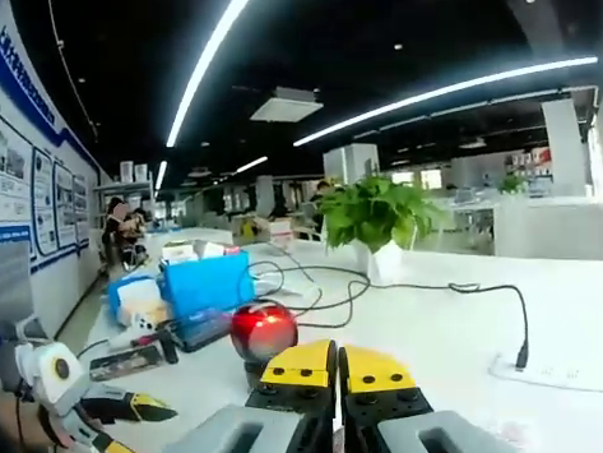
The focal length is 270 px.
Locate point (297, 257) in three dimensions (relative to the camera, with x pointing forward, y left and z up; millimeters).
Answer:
(1242, 19, -140)

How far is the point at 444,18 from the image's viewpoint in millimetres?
1827

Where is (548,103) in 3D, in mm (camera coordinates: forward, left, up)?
(2900, -4289, 2194)

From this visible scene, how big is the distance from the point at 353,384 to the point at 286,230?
127.3 centimetres

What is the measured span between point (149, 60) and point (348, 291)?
129.97 inches

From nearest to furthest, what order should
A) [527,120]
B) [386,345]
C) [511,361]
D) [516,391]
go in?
[516,391]
[511,361]
[386,345]
[527,120]

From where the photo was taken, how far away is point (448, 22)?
1867 mm

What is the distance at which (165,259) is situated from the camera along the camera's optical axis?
56.9 centimetres

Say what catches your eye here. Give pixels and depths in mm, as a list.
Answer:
- blue box (207,281): 618 mm
- potted plant (375,217): 706 mm

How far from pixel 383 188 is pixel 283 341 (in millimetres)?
504

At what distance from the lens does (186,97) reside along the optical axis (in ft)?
10.07

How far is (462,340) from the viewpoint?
36.3 cm

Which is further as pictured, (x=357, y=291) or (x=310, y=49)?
(x=310, y=49)

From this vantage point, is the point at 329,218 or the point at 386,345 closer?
the point at 386,345

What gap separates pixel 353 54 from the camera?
2717 mm

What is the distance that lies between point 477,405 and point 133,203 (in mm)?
5819

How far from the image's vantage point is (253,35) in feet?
7.57

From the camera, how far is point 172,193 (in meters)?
5.71
